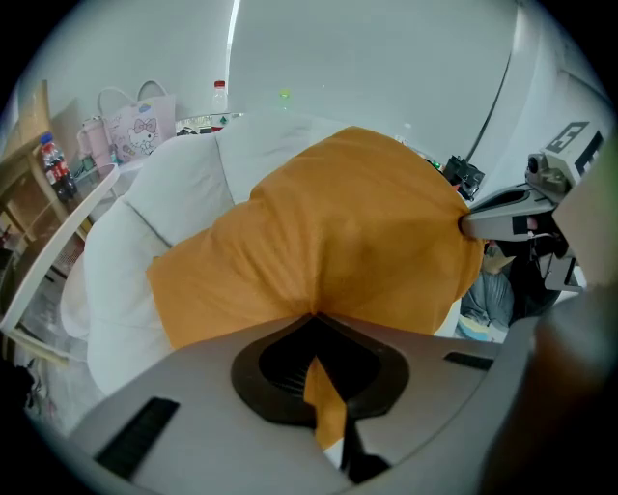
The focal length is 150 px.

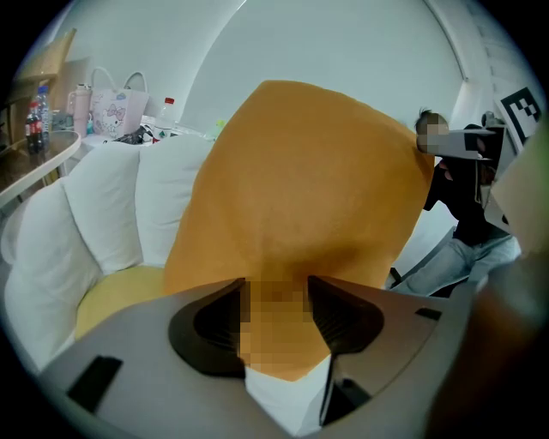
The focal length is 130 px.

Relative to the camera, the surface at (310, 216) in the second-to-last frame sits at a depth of 13 cm.
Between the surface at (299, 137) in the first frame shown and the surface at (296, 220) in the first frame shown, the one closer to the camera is the surface at (296, 220) in the first frame shown.
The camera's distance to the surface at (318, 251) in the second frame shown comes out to 9 cm.
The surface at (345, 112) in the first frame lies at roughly 50 cm from the camera.
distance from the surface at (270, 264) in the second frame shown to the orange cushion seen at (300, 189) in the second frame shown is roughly 6 cm
